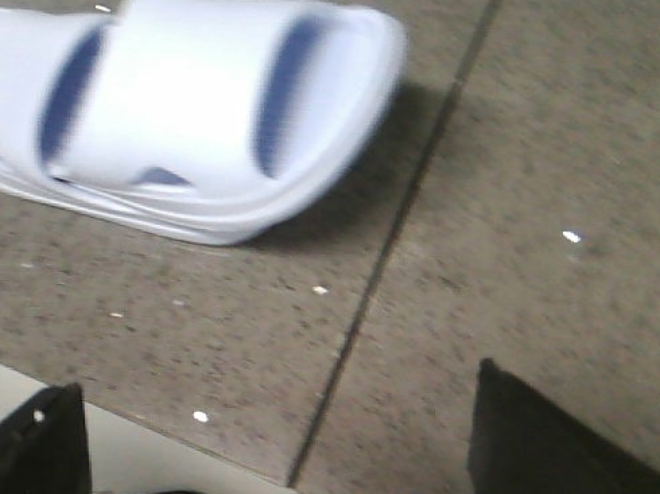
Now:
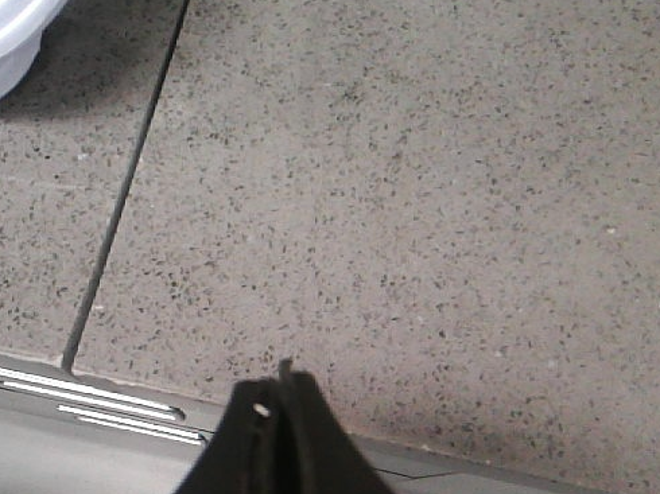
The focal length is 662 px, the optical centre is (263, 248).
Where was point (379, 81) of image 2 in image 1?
[629, 236]
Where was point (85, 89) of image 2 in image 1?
[327, 224]
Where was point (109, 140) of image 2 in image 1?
[345, 277]
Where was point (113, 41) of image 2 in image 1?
[356, 177]
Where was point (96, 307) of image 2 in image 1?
[319, 437]
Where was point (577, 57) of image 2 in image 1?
out of view
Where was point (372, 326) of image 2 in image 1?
out of view
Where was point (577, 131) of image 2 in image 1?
out of view
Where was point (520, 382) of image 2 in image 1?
out of view
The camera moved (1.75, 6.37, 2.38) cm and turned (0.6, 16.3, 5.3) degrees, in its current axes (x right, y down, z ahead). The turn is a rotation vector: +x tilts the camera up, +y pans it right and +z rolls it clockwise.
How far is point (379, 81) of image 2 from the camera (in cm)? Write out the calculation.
Same point in image 1: (629, 236)
Lens distortion: small
Corrected for the turn = (629, 236) rotated by (-0.6, -16.3, -5.3) degrees = (410, 222)
Shift in y = 222 - 81 = 141 px
Pixels from centre = 222 - 248 = -26 px
Depth = (focal length * move down - pixels from centre * move ahead) / shift = (662 * 6.37 - (-26) * 2.38) / 141 = (4216.94 - (-61.88)) / 141 = 4278.82 / 141 = 30.3 cm
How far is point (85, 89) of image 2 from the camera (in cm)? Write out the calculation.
Same point in image 1: (327, 224)
Lens distortion: small
Corrected for the turn = (327, 224) rotated by (-0.6, -16.3, -5.3) degrees = (135, 234)
Shift in y = 234 - 89 = 145 px
Pixels from centre = 234 - 248 = -14 px
Depth = (focal length * move down - pixels from centre * move ahead) / shift = (662 * 6.37 - (-14) * 2.38) / 145 = (4216.94 - (-33.32)) / 145 = 4250.26 / 145 = 29.3 cm
